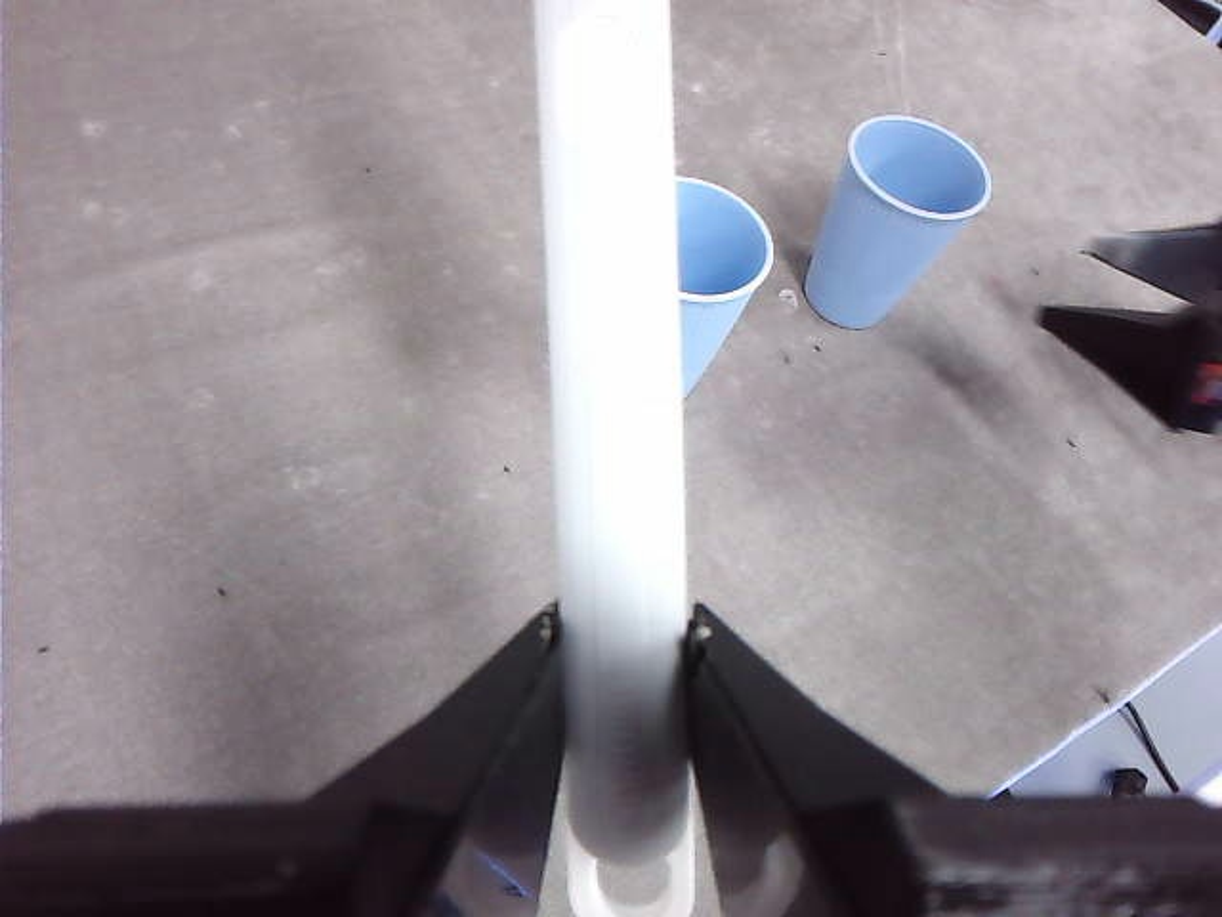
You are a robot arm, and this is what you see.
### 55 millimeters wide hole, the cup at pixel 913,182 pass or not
nope

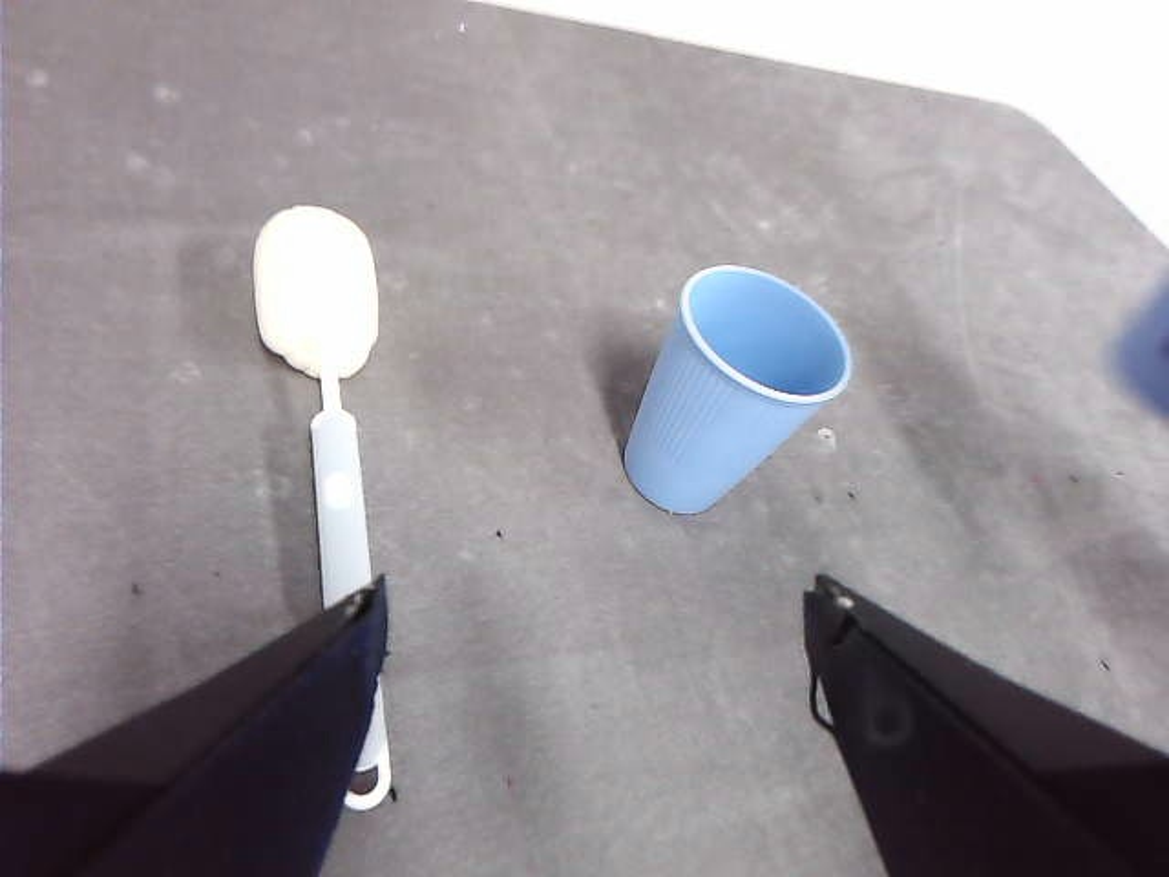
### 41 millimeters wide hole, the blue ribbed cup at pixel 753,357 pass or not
nope

